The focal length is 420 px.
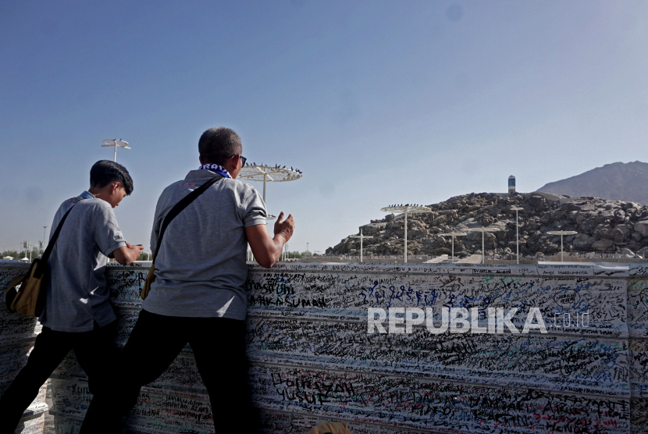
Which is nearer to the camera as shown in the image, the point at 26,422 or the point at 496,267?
the point at 496,267

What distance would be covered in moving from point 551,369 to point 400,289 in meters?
0.77

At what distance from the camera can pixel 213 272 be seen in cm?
199

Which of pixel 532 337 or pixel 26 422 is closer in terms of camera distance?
pixel 532 337

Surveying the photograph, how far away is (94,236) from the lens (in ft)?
8.09

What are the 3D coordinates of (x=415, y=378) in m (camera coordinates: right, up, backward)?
(0.46, -0.81, -2.10)

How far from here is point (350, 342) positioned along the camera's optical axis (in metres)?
2.21

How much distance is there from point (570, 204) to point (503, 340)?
79.4 metres

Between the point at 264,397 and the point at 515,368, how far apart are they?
4.33 ft

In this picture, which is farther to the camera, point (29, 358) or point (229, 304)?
point (29, 358)

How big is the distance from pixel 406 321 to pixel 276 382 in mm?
803

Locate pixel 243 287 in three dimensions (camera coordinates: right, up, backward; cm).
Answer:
(-46, -40, -239)

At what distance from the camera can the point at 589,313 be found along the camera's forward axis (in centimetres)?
190

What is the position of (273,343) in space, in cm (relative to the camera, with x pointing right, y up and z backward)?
(-28, -71, -234)

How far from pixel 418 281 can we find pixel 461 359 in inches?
16.7

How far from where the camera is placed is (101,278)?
258 cm

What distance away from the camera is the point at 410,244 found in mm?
62250

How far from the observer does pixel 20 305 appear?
243 cm

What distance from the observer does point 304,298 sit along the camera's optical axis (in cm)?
231

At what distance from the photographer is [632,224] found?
54594mm

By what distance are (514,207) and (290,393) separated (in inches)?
3139
